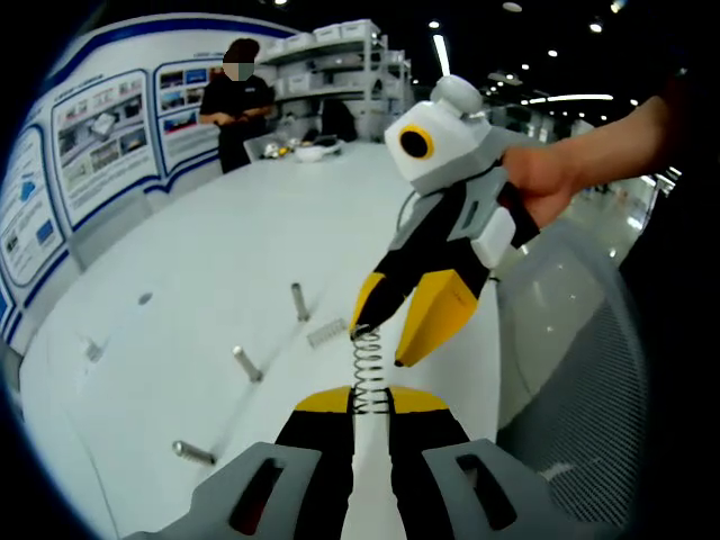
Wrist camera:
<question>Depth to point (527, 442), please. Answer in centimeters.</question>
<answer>roughly 16.5cm</answer>
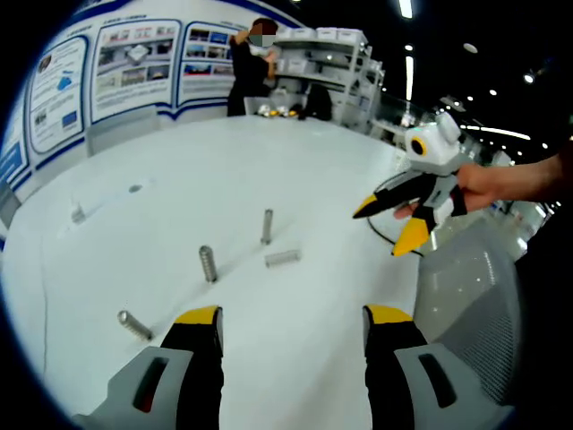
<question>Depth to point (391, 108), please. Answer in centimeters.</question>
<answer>roughly 439.0cm</answer>
